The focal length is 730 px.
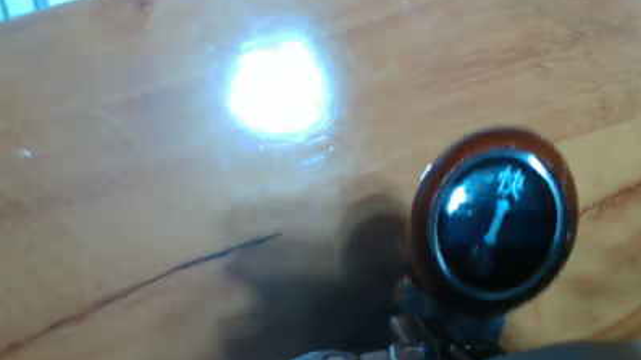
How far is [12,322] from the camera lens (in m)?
0.425

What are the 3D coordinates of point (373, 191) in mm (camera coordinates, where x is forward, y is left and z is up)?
(439, -32, -7)

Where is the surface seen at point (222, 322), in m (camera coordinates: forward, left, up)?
(0.434, 0.059, -0.085)

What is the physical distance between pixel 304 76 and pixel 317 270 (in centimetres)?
11.6

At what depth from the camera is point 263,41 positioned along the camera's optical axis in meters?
0.432

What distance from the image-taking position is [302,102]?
0.434 metres

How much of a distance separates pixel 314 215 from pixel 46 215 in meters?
0.158

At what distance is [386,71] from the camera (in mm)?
437

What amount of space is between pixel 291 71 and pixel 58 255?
0.575 ft

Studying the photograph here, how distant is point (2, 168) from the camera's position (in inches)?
16.63

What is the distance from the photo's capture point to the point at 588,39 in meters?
0.446

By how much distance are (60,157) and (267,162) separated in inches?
4.79

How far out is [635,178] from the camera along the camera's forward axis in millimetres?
450

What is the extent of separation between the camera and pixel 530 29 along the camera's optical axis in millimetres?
443

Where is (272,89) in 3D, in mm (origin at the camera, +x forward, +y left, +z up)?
(433, 29, 54)

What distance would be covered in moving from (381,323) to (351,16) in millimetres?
185

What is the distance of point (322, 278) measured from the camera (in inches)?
17.24

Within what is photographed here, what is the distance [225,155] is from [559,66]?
0.681ft
